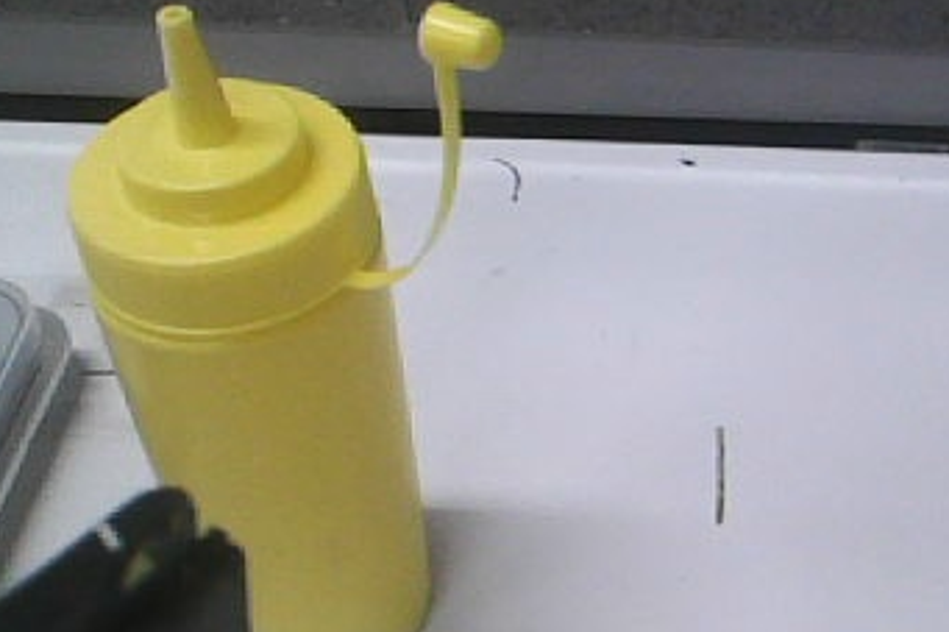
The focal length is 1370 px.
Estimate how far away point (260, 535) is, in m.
0.32
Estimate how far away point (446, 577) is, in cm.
40.1
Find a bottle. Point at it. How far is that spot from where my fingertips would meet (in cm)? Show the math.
Where the fingertips would meet: pixel (680, 578), depth ≈ 11.7 cm
Bottle: pixel (224, 199), depth ≈ 27.0 cm
Ahead = object depth − fingertip depth = 27.0 − 11.7 = 15.3 cm
Right of the fingertips ≈ -8.6 cm
Down from the fingertips ≈ -3.3 cm
Straight-line distance = √(ahead² + right² + down²) = √(15.3² + (-8.6)² + (-3.3)²) = 17.9 cm
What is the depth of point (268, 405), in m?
0.29
